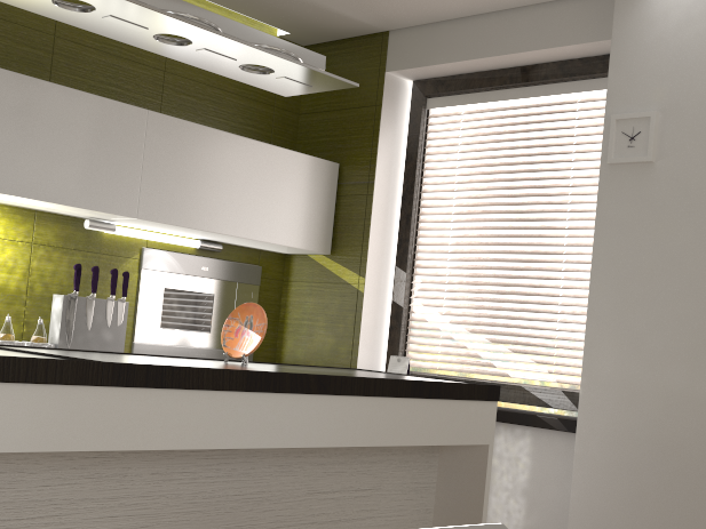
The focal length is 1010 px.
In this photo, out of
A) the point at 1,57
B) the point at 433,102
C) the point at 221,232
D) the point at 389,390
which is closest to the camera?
the point at 389,390

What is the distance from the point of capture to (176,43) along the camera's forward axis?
2.83 m

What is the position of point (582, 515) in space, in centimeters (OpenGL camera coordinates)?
(83, -91, -357)

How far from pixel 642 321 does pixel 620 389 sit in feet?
0.83

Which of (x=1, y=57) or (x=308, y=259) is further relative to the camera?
(x=308, y=259)

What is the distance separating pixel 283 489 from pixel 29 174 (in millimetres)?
1591

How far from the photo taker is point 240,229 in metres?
4.41

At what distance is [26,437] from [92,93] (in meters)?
2.44

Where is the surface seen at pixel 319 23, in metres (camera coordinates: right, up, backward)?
(-0.15, 1.10, -4.72)

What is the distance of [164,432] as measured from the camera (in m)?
2.36

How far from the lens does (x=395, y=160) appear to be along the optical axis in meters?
4.77

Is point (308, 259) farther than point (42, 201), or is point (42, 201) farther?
point (308, 259)

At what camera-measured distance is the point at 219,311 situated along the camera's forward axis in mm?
4736

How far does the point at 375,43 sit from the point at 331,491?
2446 millimetres

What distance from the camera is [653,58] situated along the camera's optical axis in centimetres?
362

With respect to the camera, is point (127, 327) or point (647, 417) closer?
point (647, 417)

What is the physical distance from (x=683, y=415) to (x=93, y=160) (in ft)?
7.69

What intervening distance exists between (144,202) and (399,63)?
4.47 feet

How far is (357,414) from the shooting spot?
2.81 m

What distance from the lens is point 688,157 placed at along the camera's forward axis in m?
3.47

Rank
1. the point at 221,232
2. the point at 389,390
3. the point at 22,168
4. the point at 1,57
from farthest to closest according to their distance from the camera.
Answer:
the point at 221,232, the point at 1,57, the point at 22,168, the point at 389,390

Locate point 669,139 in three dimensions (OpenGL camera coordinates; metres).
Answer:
(1.11, 0.44, -3.53)

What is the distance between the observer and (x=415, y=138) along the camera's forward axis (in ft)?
15.6
